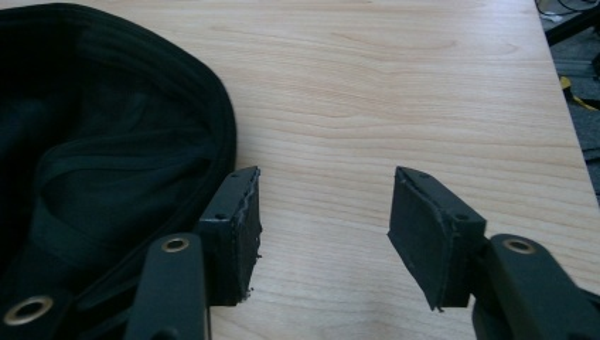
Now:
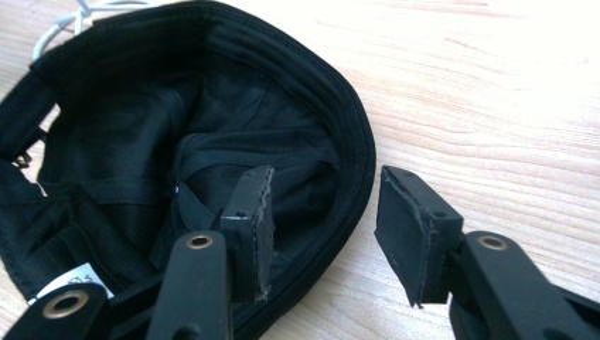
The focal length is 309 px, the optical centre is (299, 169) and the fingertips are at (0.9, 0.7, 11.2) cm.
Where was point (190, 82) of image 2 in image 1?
[63, 92]
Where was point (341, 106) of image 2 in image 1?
[210, 99]
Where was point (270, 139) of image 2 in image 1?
[145, 141]
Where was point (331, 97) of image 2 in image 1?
[203, 91]
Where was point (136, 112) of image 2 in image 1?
out of view
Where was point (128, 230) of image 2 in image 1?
out of view
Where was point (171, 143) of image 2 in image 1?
[34, 156]
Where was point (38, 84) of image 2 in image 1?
out of view
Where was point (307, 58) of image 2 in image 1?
[176, 56]
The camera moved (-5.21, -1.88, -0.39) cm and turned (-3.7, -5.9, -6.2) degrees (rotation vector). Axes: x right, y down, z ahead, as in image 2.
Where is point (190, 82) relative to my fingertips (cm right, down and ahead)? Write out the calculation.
Match in image 1: (63, 92)
Lens distortion: small
With the camera's turn undone = (63, 92) rotated by (3.7, 5.9, 6.2) degrees = (116, 54)
Shift in x = 116 - 190 = -74 px
Pixels from centre = 116 - 299 = -183 px
Depth = (focal length × move right - pixels from centre × move ahead) / shift = (309 × (-5.21) - (-183) × (-0.39)) / (-74) = (-1609.89 - 71.37) / (-74) = -1681.26 / (-74) = 22.7 cm
Right of the camera = (x - centre x) × depth / focal length = (190 - 299) × 22.7 / 309 = -8.0 cm
Down from the camera = (y - centre y) × depth / focal length = (82 - 169) × 22.7 / 309 = -6.4 cm
From the fingertips = (right, down, depth) - fingertips = (-8.0, -6.4, 22.7) - (0.9, 0.7, 11.2) = (-8.9, -7.1, 11.5) cm
Between the fingers? no
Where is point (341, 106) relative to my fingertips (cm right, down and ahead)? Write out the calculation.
Match in image 1: (210, 99)
Lens distortion: small
With the camera's turn undone = (210, 99) rotated by (3.7, 5.9, 6.2) degrees = (251, 72)
Shift in x = 251 - 341 = -90 px
Pixels from centre = 251 - 299 = -48 px
Depth = (focal length × move right - pixels from centre × move ahead) / shift = (309 × (-5.21) - (-48) × (-0.39)) / (-90) = (-1609.89 - 18.72) / (-90) = -1628.61 / (-90) = 18.1 cm
Right of the camera = (x - centre x) × depth / focal length = (341 - 299) × 18.1 / 309 = 2.5 cm
Down from the camera = (y - centre y) × depth / focal length = (106 - 169) × 18.1 / 309 = -3.7 cm
From the fingertips = (right, down, depth) - fingertips = (2.5, -3.7, 18.1) - (0.9, 0.7, 11.2) = (1.6, -4.4, 6.9) cm
Between the fingers? no
